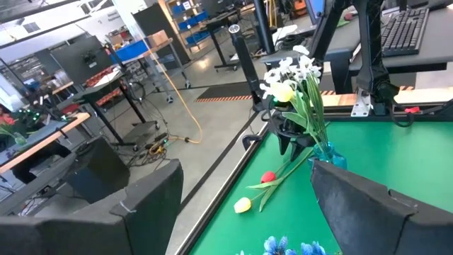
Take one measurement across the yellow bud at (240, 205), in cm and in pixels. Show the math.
Real size ≈ 4.8 cm
Opposite edges: (234, 209), (250, 201)
Size in pixels = √((250 - 234)² + (209 - 201)²) = 18 px
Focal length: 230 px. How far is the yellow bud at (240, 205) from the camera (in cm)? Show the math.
Depth = focal length · real size / size in pixels = 230 · 4.8 / 18 = 61.3 cm
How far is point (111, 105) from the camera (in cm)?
557.8
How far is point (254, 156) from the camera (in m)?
0.800
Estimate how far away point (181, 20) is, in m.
5.611
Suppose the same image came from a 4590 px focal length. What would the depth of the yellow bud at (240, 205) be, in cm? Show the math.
Depth = focal length · real size / size in pixels = 4590 · 4.8 / 18 = 1224.0 cm
